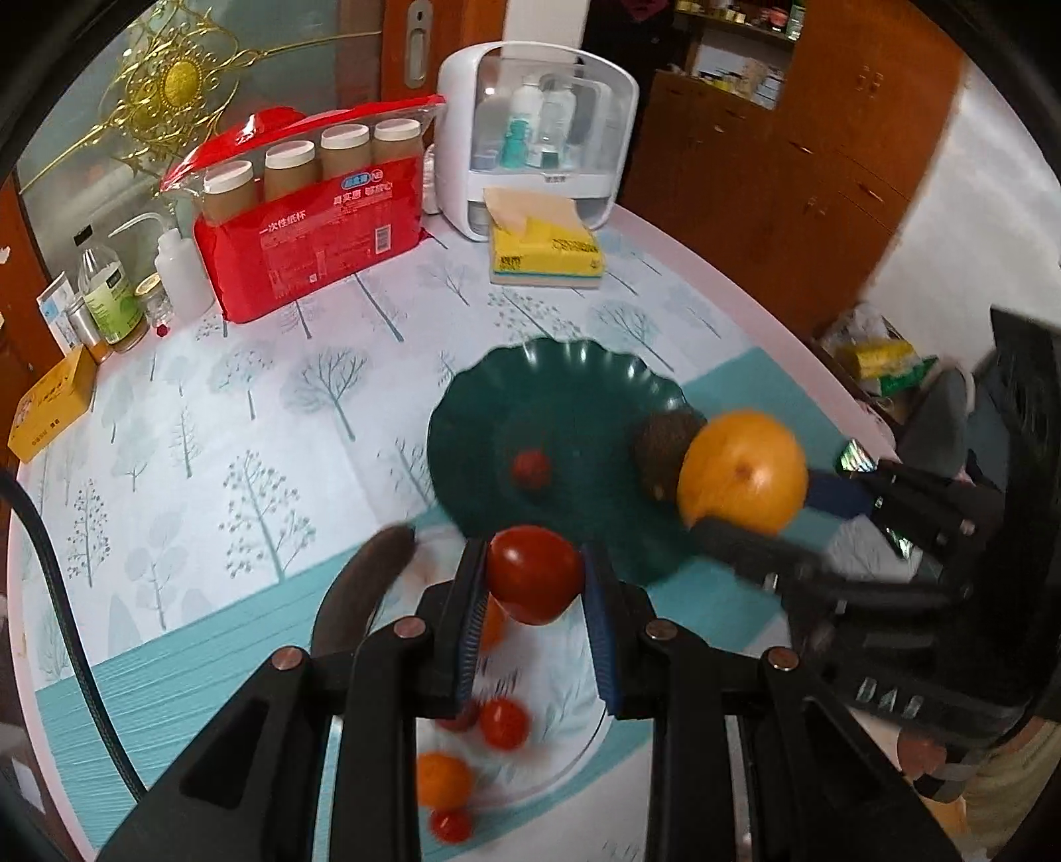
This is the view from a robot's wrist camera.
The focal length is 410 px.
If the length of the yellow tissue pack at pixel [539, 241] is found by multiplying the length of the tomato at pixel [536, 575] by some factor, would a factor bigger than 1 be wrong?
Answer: no
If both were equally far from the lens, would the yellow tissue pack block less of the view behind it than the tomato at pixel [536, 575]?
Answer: no
